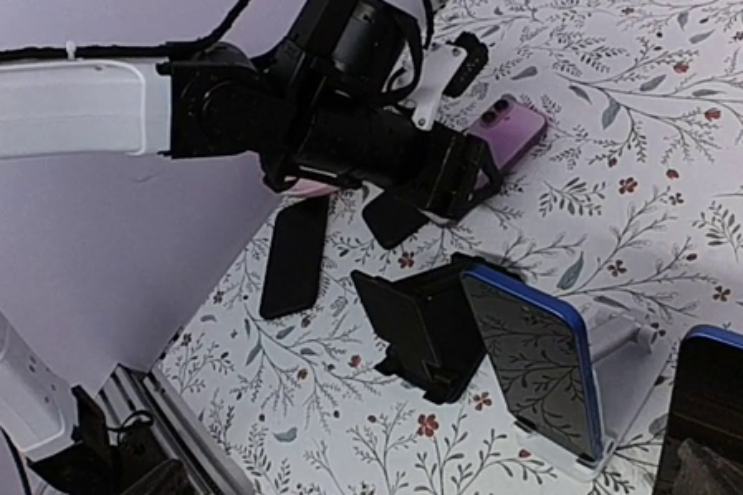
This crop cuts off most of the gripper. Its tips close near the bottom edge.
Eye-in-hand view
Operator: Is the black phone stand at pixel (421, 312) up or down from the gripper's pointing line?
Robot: down
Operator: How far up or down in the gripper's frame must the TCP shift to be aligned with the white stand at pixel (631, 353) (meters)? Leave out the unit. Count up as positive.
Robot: -0.157
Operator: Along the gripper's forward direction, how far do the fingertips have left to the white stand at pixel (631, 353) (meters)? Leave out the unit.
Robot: 0.220
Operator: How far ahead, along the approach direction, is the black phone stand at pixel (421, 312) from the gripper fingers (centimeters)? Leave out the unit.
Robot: 22.8
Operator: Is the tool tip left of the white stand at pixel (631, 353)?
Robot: yes
